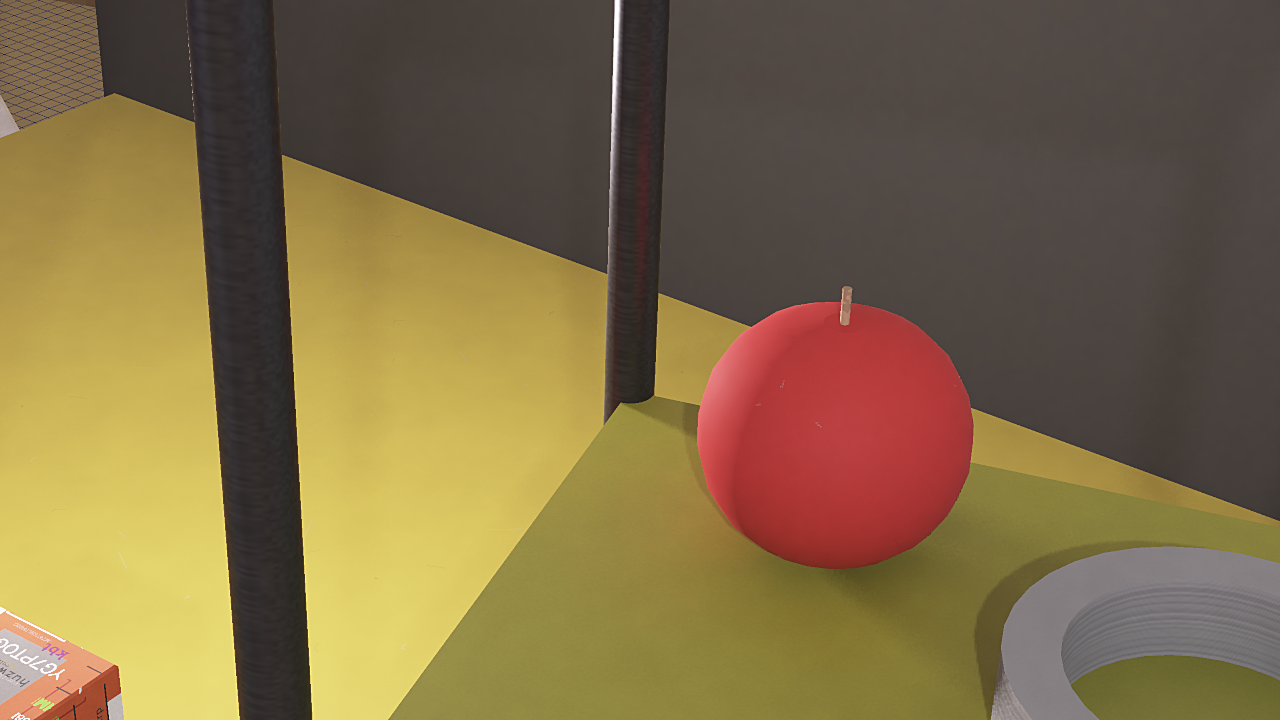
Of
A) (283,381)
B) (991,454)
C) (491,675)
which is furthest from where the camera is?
(991,454)

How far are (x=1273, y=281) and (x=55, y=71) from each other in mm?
2869

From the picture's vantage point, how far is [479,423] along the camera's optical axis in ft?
4.033

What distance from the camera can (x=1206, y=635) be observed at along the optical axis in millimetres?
561

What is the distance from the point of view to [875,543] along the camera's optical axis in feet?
1.859

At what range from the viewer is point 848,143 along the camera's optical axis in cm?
124.0

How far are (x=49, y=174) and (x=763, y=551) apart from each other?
1.010 meters

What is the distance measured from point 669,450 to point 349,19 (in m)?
0.859

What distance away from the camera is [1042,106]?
115.6 cm

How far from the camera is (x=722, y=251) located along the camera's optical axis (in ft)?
4.354

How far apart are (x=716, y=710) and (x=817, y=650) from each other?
0.037m

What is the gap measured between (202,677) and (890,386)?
556 millimetres

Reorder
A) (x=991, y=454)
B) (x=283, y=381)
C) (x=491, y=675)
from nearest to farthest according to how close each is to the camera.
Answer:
(x=283, y=381) < (x=491, y=675) < (x=991, y=454)

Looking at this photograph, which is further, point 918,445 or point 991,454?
point 991,454

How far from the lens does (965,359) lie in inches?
49.21

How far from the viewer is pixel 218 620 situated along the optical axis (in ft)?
3.487

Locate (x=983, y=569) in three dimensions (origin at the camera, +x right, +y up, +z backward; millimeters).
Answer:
(93, -57, -596)

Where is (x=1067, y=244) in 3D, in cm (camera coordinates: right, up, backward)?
(23.0, 6.2, -118.0)

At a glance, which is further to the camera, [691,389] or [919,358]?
[691,389]

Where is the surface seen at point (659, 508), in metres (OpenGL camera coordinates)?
(0.005, -0.042, -0.617)

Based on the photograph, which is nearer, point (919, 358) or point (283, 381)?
point (283, 381)

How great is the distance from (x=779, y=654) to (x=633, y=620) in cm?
4.0

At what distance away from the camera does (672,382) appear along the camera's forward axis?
127.5cm
